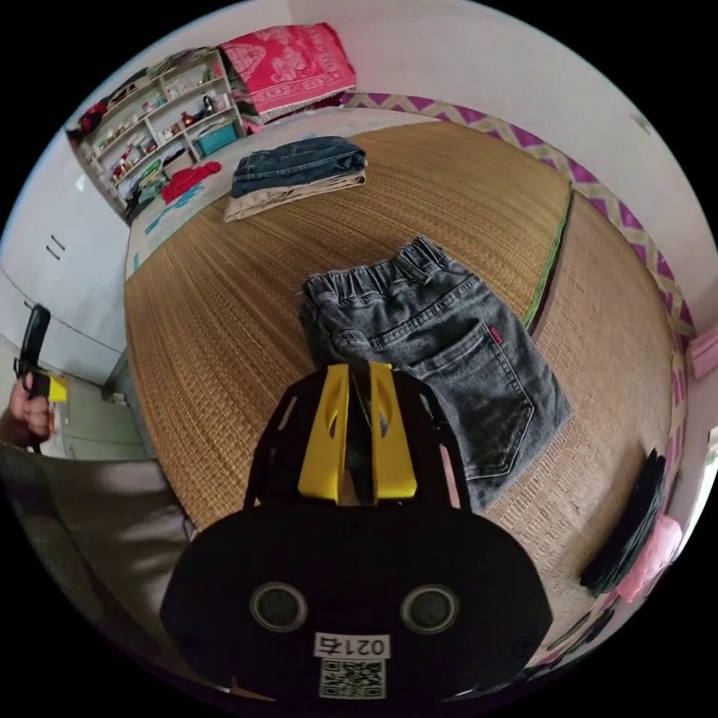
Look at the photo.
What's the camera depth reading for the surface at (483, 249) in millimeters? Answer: approx. 421 millimeters
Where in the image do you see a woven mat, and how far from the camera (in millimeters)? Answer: (224, 314), 394 millimeters
